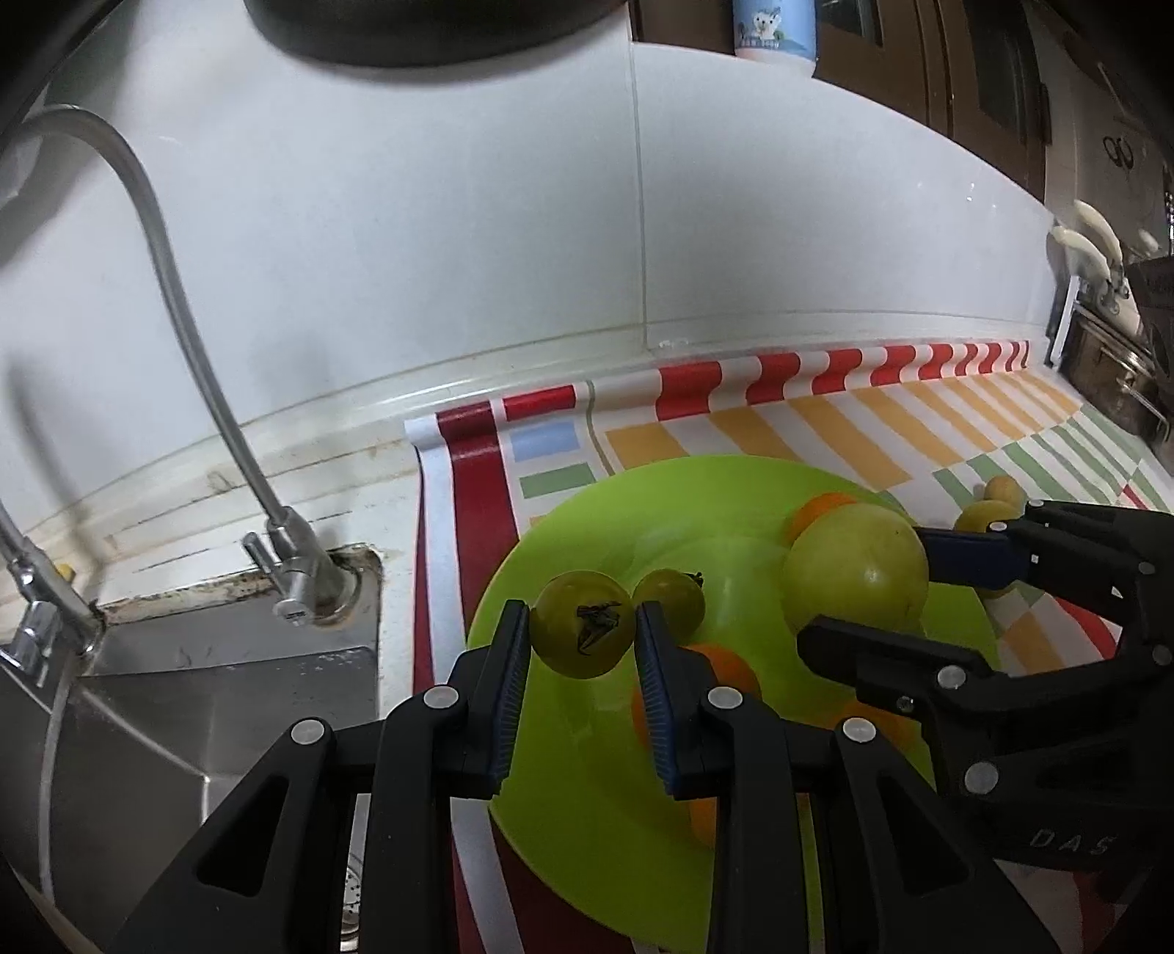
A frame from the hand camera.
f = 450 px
> Give an estimate of the distance between the lime-green plate @ (585, 809) and the yellow-green fruit @ (580, 621).
0.067 m
> Tell me the width of the yellow-green fruit @ (580, 621) in the real world.
0.027 m
